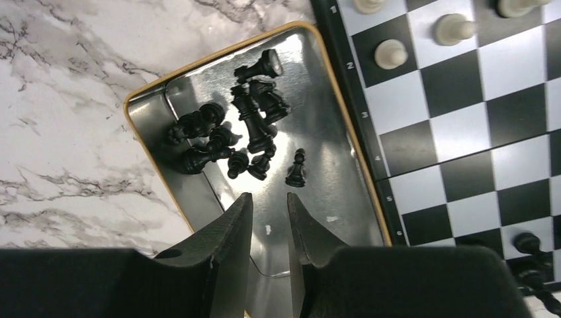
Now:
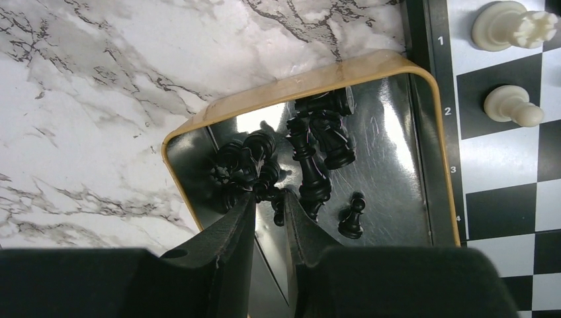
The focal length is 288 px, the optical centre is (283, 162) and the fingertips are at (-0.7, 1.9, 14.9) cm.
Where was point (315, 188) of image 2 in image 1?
[257, 142]
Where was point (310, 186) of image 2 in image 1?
[253, 141]
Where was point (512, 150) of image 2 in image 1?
[404, 92]
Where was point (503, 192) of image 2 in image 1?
[407, 130]
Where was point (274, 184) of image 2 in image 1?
[225, 145]
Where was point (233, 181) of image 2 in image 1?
[192, 146]
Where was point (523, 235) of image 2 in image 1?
[430, 167]
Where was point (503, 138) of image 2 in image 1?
[396, 83]
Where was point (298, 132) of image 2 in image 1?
[240, 96]
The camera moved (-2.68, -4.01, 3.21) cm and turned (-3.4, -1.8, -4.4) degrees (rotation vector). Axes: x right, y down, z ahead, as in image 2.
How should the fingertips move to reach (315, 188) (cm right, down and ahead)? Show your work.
Same point in image 1: (257, 142)
Lens distortion: small
With the camera's turn undone = (257, 142) rotated by (3.4, 1.8, 4.4) degrees = (268, 123)
Parallax in y = 123 - 188 = -65 px
Pixels from centre = 123 - 162 = -39 px
Depth = (focal length × move down - pixels from centre × move ahead) / parallax = (288 × (-4.01) - (-39) × 3.21) / (-65) = (-1154.88 - (-125.19)) / (-65) = -1029.69 / (-65) = 15.8 cm
Right of the camera = (x - centre x) × depth / focal length = (315 - 283) × 15.8 / 288 = 1.8 cm
Down from the camera = (y - centre y) × depth / focal length = (188 - 162) × 15.8 / 288 = 1.4 cm
From the fingertips = (right, down, depth) - fingertips = (1.8, 1.4, 15.8) - (-0.7, 1.9, 14.9) = (2.5, -0.5, 0.9) cm
Would the fingertips close on that exact spot? maybe
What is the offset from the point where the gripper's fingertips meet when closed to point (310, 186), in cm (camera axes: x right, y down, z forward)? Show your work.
Same point in image 1: (253, 141)
Lens distortion: small
With the camera's turn undone = (253, 141) rotated by (3.4, 1.8, 4.4) degrees = (264, 122)
Parallax in y = 122 - 186 = -64 px
Pixels from centre = 122 - 162 = -40 px
Depth = (focal length × move down - pixels from centre × move ahead) / parallax = (288 × (-4.01) - (-40) × 3.21) / (-64) = (-1154.88 - (-128.4)) / (-64) = -1026.48 / (-64) = 16.0 cm
Right of the camera = (x - centre x) × depth / focal length = (310 - 283) × 16.0 / 288 = 1.5 cm
Down from the camera = (y - centre y) × depth / focal length = (186 - 162) × 16.0 / 288 = 1.3 cm
From the fingertips = (right, down, depth) - fingertips = (1.5, 1.3, 16.0) - (-0.7, 1.9, 14.9) = (2.2, -0.6, 1.1) cm
Would the fingertips close on that exact spot? maybe
